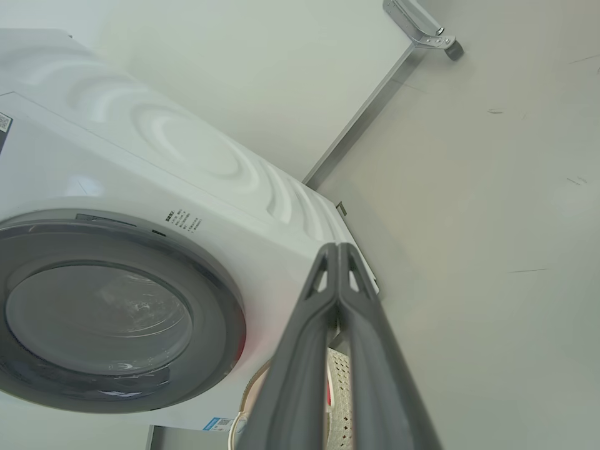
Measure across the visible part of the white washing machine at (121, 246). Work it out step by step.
Real size ≈ 73.8 cm
Edge pixels: (97, 412), (146, 87)
Size in the image = √((146 - 97)² + (412 - 87)²) = 329 px
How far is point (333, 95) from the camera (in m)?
1.05
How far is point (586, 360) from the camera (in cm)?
38.4
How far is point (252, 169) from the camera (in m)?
0.82
